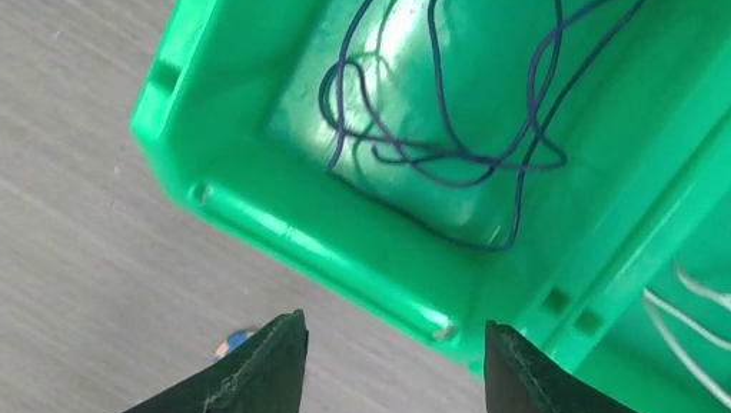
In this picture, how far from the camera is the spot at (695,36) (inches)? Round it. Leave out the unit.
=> 6
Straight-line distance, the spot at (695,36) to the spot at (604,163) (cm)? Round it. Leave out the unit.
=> 4
